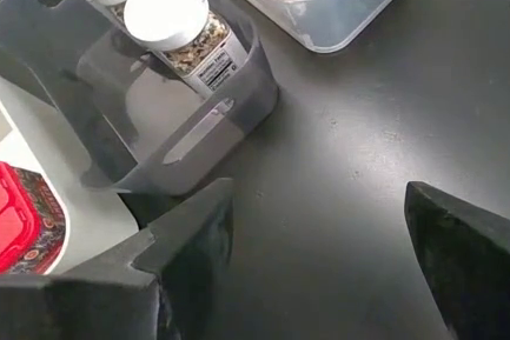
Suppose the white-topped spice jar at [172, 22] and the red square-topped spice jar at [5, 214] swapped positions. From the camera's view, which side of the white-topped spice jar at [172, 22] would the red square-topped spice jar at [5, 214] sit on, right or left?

Right.

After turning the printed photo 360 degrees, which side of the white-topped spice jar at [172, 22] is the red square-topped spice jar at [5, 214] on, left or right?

Left.

